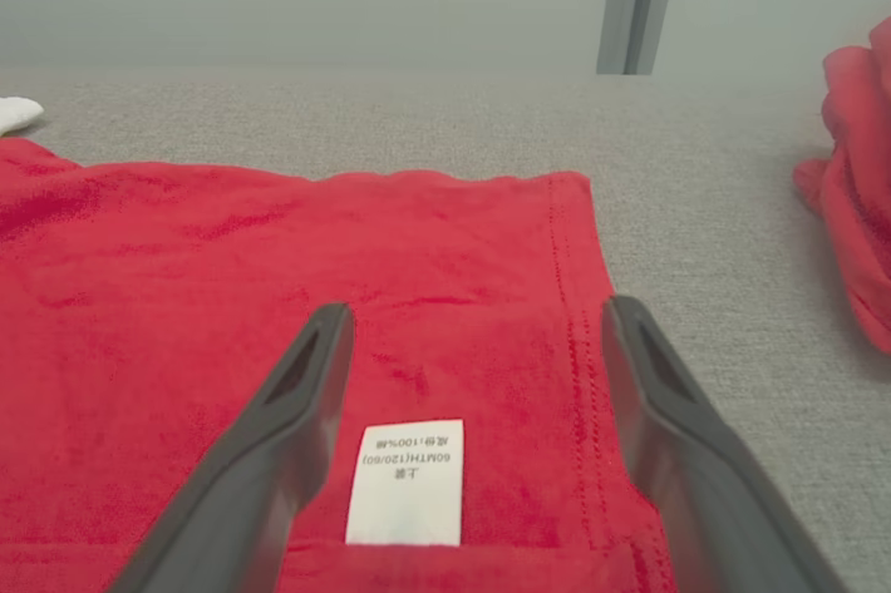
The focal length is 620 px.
How wide do my fingers need to spread to hold the white label?
[A] 0.027 meters
[B] 0.016 meters
[A] 0.027 meters
Along the viewing direction, how far away is the white label?
[A] 0.150 meters
[B] 0.297 meters
[C] 0.038 meters
[D] 0.075 meters
[A] 0.150 meters
Please tell me the depth of the hem as seen from the camera.
[A] 0.342 meters
[B] 0.229 meters
[B] 0.229 meters
